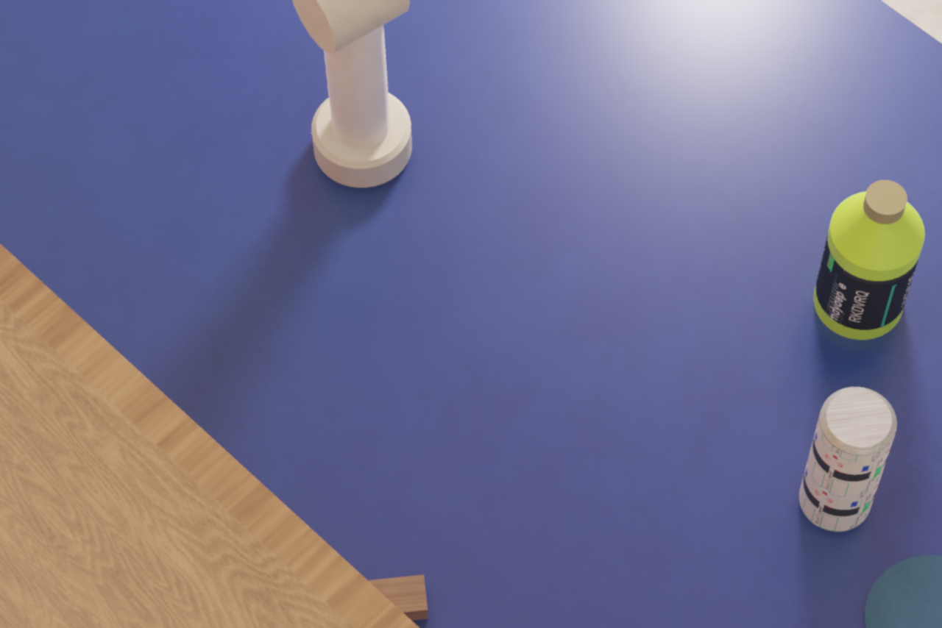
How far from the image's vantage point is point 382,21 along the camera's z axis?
5.551 ft

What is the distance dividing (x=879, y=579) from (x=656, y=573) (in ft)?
0.529

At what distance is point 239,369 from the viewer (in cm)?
176.8

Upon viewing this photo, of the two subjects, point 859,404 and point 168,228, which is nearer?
point 859,404

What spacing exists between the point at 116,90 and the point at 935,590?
772 millimetres

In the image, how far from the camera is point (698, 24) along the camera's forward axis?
6.328 ft

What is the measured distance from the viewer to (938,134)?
187.1 centimetres

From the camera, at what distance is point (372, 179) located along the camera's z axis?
1837 millimetres

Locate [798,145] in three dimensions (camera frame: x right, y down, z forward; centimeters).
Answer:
(26.5, -13.6, 186.7)

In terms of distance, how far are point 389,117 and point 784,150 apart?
12.64 inches

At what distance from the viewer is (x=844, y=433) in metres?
1.586

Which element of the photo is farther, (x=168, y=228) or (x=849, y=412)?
(x=168, y=228)

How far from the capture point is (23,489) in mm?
1394

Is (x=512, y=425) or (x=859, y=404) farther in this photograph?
(x=512, y=425)

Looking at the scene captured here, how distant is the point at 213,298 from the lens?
180.0 centimetres

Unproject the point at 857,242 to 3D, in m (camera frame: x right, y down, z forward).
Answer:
(0.282, -0.052, 1.684)

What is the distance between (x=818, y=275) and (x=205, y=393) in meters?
0.477
